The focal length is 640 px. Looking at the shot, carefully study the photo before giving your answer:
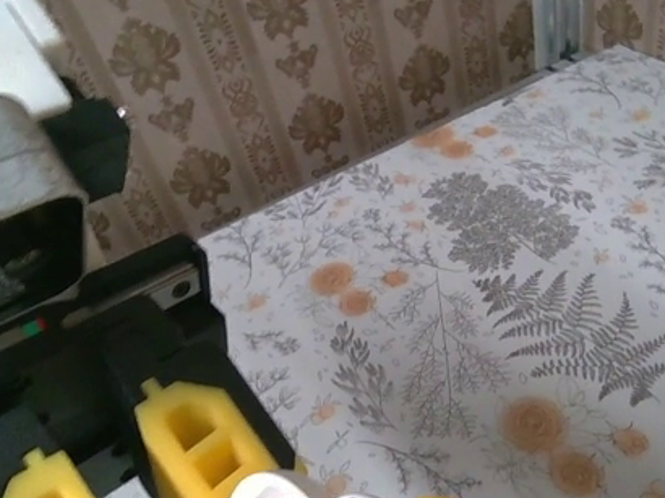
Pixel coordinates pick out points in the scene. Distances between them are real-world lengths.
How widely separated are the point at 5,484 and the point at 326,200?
0.520 m

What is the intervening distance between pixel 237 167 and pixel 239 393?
0.576 m

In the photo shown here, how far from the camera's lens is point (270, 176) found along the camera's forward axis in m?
0.730

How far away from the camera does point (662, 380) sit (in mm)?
388

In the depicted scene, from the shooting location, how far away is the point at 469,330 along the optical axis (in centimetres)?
46.0

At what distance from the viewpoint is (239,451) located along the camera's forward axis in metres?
0.144

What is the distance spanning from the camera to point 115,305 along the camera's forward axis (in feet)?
0.520

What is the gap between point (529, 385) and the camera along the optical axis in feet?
1.347

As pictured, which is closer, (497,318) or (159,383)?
(159,383)

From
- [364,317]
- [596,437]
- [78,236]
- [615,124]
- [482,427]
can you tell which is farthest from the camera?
[615,124]

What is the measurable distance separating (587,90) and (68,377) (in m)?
0.644

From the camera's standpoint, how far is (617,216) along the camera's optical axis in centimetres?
51.2

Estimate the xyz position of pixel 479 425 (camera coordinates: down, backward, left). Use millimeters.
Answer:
(114, -398, -94)

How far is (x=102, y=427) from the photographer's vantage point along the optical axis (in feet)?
0.568

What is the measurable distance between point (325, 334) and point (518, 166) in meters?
0.253

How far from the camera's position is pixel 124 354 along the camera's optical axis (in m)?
0.151

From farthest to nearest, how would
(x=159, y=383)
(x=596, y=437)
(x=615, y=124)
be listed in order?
(x=615, y=124) → (x=596, y=437) → (x=159, y=383)

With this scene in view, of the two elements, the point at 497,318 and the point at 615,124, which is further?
the point at 615,124

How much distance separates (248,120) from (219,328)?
1.723ft

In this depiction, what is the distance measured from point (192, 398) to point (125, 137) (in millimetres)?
61

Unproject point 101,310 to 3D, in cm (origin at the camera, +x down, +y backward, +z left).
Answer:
(1.6, -16.2, 5.9)

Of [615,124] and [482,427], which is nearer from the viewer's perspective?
[482,427]

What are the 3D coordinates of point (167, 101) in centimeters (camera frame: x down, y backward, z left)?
(-14.5, -64.2, 16.3)
